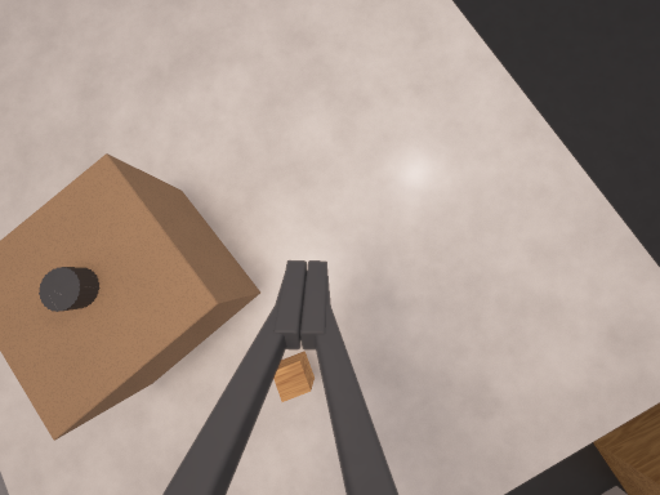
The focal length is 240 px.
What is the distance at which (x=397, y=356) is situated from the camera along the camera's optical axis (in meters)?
0.252

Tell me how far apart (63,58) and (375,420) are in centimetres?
57.4

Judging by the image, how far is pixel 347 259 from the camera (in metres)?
0.265

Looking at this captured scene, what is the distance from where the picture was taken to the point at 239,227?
0.909 ft

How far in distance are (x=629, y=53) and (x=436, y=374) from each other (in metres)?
1.890

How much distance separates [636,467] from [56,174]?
5.635 feet

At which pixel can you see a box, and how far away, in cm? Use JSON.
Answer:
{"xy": [133, 303], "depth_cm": 18.1}

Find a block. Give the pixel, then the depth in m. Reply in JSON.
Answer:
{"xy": [294, 377], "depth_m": 0.229}

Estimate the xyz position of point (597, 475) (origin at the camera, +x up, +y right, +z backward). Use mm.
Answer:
(-921, 1083, -991)

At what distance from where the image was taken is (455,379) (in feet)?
0.809

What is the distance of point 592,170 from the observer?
1.107m

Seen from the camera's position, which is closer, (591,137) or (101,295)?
(101,295)

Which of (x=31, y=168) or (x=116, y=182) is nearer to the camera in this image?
(x=116, y=182)

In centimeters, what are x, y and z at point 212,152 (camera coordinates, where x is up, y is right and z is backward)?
(11.1, -13.9, -28.8)

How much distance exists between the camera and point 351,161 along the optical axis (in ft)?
0.905

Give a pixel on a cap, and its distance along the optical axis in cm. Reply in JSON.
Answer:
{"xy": [68, 288], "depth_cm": 17.1}

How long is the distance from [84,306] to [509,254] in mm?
378

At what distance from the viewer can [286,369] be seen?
23.0cm

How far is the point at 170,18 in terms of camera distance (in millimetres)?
309

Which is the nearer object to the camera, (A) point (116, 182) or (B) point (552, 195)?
(A) point (116, 182)
